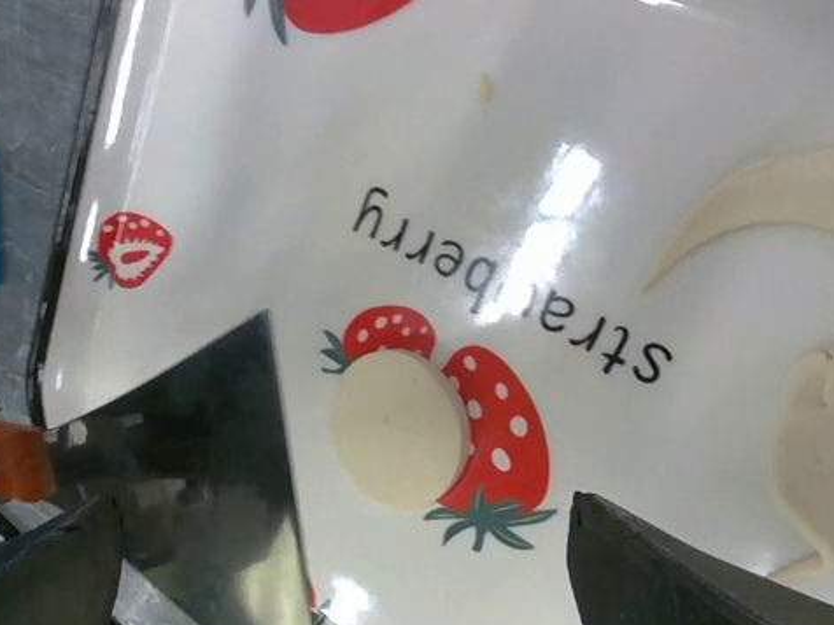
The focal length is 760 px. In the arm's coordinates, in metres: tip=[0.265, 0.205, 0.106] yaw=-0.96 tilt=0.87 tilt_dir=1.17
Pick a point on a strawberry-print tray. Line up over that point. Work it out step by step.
Strawberry-print tray: at (402, 170)
Where the gripper would land: (518, 431)
Error right in the image: about -0.040 m
Error up in the image: about 0.079 m
Image right, in the arm's axes = (cos(yaw), sin(yaw)) = (cos(-0.96), sin(-0.96)) = (0.574, -0.819)
Image up, in the arm's axes = (-sin(yaw), cos(yaw)) = (0.819, 0.574)
Move = error right * image right + error up * image up = -0.040 * (0.574, -0.819) + 0.079 * (0.819, 0.574) = (0.042, 0.078) m
Goal = tip + move = (0.265, 0.205) + (0.042, 0.078) = (0.307, 0.283) m
Length of the move = sqrt(0.042^2 + 0.078^2) = 0.089 m
Lined up before the move (within 0.02 m)? 0.089 >= 0.02, so no
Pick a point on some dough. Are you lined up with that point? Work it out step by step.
Dough: at (398, 407)
Where the gripper would land: (518, 431)
Error right in the image: about -0.039 m
Error up in the image: about 0.005 m
Image right, in the arm's axes = (cos(yaw), sin(yaw)) = (cos(-0.96), sin(-0.96)) = (0.574, -0.819)
Image up, in the arm's axes = (-sin(yaw), cos(yaw)) = (0.819, 0.574)
Move = error right * image right + error up * image up = -0.039 * (0.574, -0.819) + 0.005 * (0.819, 0.574) = (-0.018, 0.035) m
Goal = tip + move = (0.265, 0.205) + (-0.018, 0.035) = (0.247, 0.240) m
Length of the move = sqrt((-0.018)^2 + 0.035^2) = 0.039 m
Lined up (within 0.02 m)? 0.039 >= 0.02, so no
